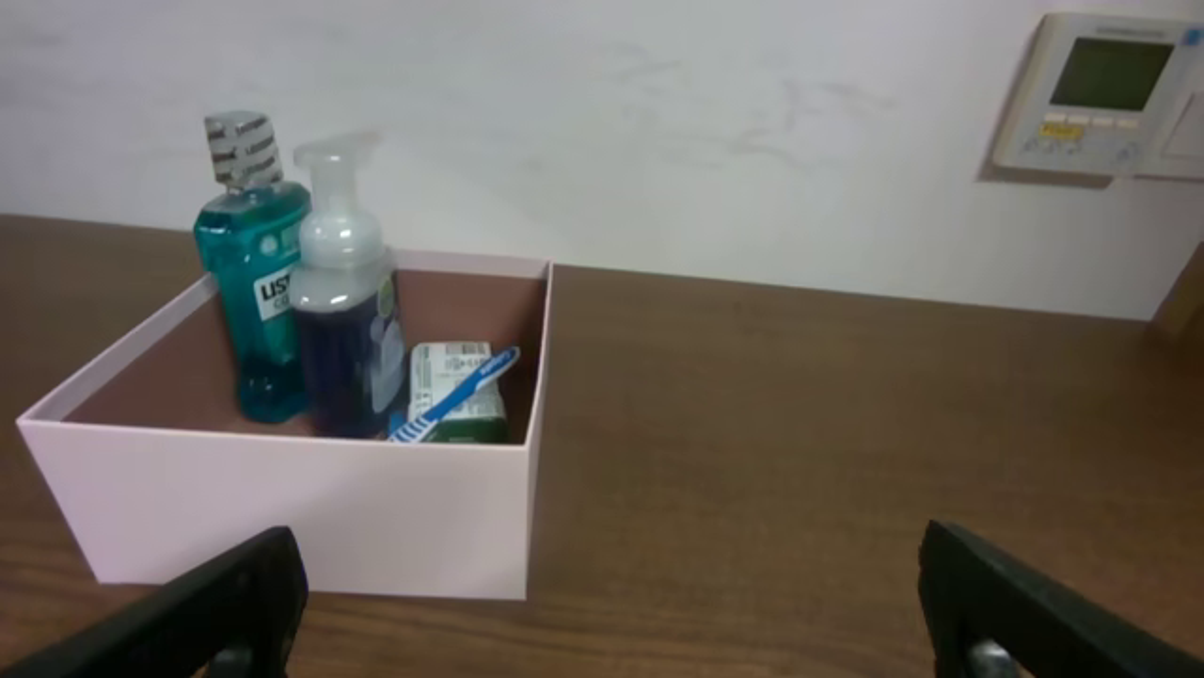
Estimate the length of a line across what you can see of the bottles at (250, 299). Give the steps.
Real span ≈ 17.7 cm
Endpoints: (248, 415), (254, 113)
Span in pixels = √((254 − 248)² + (415 − 113)²) = 302 px
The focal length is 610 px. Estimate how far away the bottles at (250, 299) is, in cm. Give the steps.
Distance from the camera = focal length × real span / span in pixels = 610 × 17.7 / 302 = 35.8 cm
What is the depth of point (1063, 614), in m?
0.06
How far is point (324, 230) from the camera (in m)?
0.32
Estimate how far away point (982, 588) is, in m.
0.07
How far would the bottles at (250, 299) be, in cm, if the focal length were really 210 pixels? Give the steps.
Distance from the camera = focal length × real span / span in pixels = 210 × 17.7 / 302 = 12.3 cm
